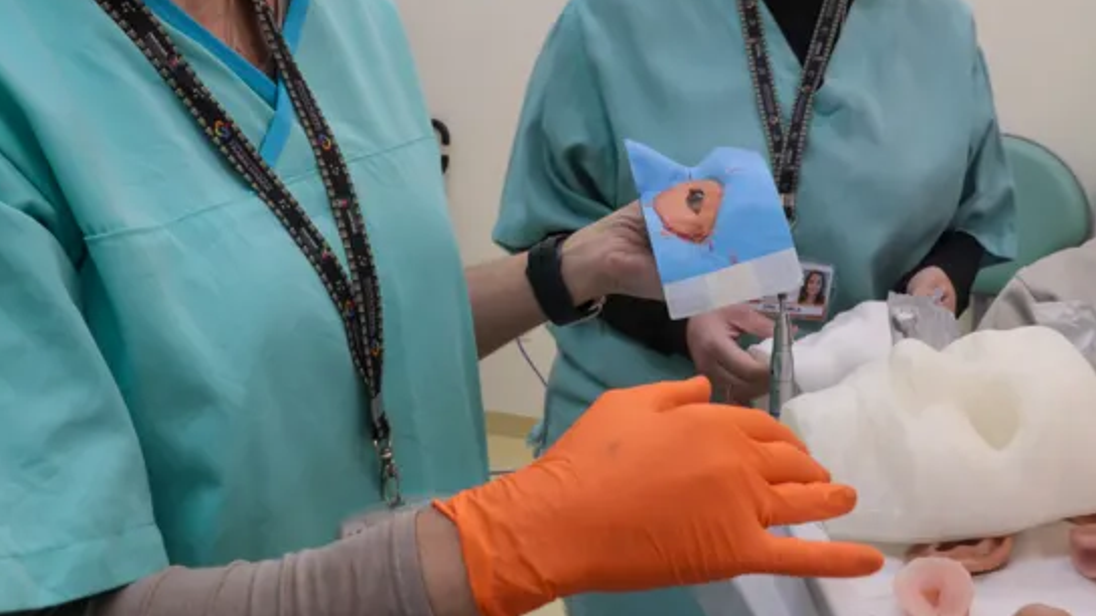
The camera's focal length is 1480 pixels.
> Can you tell how far the orange latex glove at 651,504 is from the camera in mm? A rough figure will do.
749 millimetres
> Planning a pinch grasp on the orange latex glove at 651,504: how wide is it in mm? A rough figure will do.
100 millimetres
> depth from camera for the white silicone face mold at 970,437
(Unit: mm) A rough figure will do.
877 millimetres
> What's the range from the camera to the teal scrub sleeve at 53,419 in mm? A rough figure will do.
690 millimetres
